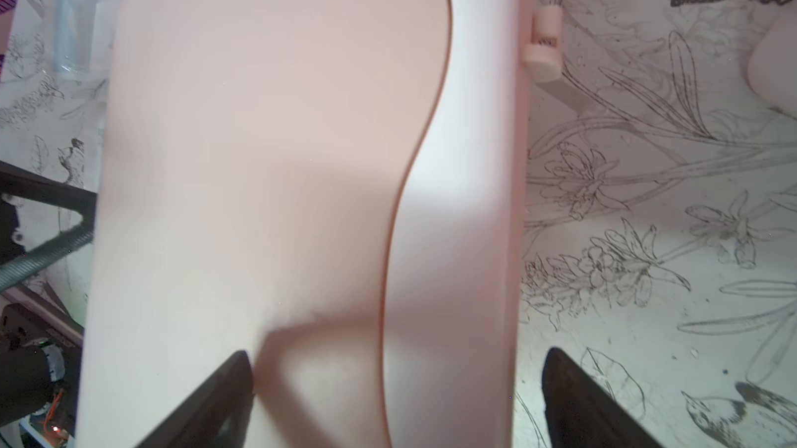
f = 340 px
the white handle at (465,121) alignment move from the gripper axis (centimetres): right by 2, then up by 6
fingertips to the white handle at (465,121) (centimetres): 7
